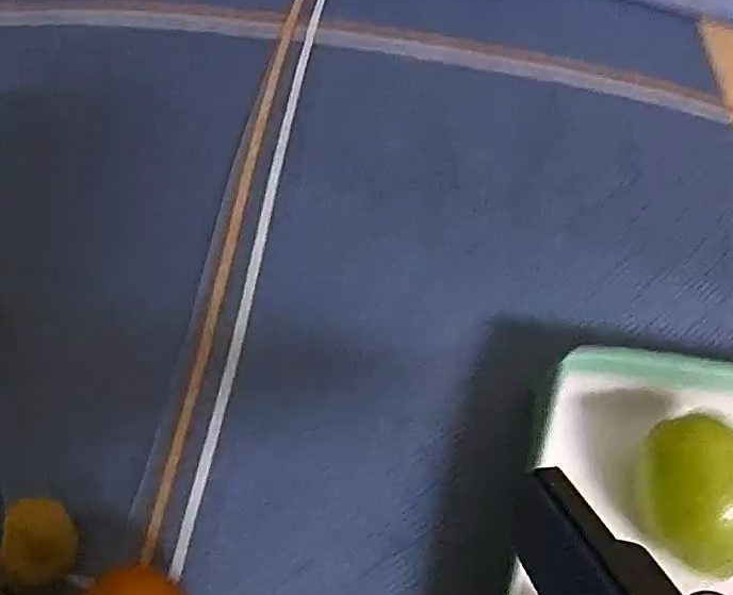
The direct distance between the point at column 299, row 505 and the bench at column 363, row 158 works out to 12.2 centimeters.
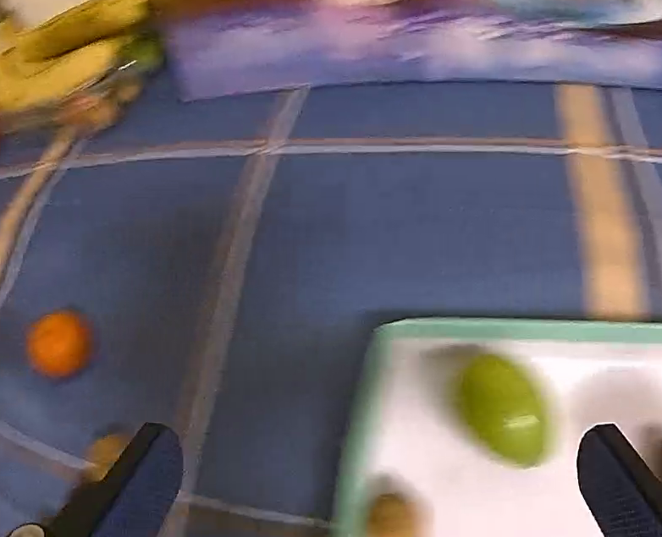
The direct distance between the white tray at column 633, row 333 and the green fruit at column 504, row 409 works out to 7.2 centimeters.
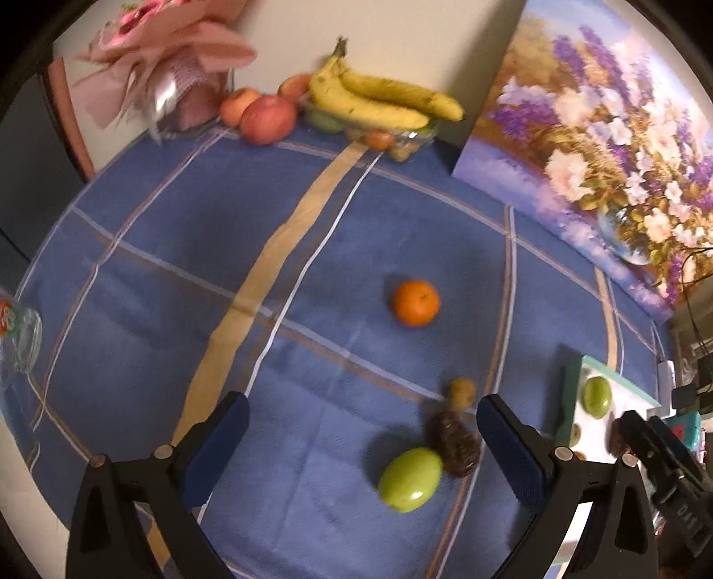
The direct distance between the dark brown fruit at column 456, row 443 and the point at column 312, row 132 works out to 41.4 centimeters.
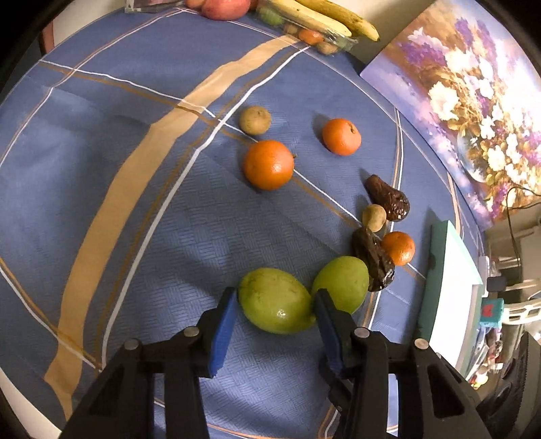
The direct distance between the green mango at column 276, row 300 and the point at column 320, row 122 works out to 18.1 centimeters.
